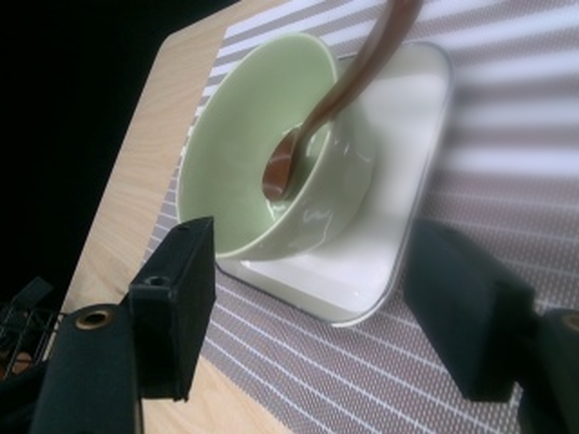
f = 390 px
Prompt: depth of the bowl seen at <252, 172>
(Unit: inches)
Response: Relative to the camera, the bowl seen at <252, 172> sits at a depth of 10.3 inches.

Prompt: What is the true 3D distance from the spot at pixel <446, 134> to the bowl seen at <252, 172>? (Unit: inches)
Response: The vector from the spot at pixel <446, 134> to the bowl seen at <252, 172> has a length of 4.8 inches.

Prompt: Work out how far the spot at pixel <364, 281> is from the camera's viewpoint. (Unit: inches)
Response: Looking through the camera, the spot at pixel <364, 281> is about 8.1 inches away.

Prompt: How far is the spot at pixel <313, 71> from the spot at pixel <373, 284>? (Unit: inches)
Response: The estimated distance from the spot at pixel <373, 284> to the spot at pixel <313, 71> is 4.6 inches.

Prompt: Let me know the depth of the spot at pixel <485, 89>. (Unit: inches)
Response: The spot at pixel <485, 89> is at a depth of 7.6 inches.

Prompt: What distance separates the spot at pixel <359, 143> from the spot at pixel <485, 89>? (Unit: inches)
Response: The spot at pixel <485, 89> lies at a distance from the spot at pixel <359, 143> of about 2.7 inches.

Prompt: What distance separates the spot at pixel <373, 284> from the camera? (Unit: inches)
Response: The spot at pixel <373, 284> has a depth from the camera of 7.9 inches.

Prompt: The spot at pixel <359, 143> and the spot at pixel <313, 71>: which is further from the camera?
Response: Between the spot at pixel <359, 143> and the spot at pixel <313, 71>, the one lying at greater depth is the spot at pixel <313, 71>.

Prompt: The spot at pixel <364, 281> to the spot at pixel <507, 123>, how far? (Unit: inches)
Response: A string stretched from the spot at pixel <364, 281> to the spot at pixel <507, 123> would measure 3.9 inches.

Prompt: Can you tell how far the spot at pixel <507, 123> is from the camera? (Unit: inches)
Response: In camera coordinates, the spot at pixel <507, 123> has a depth of 7.1 inches.

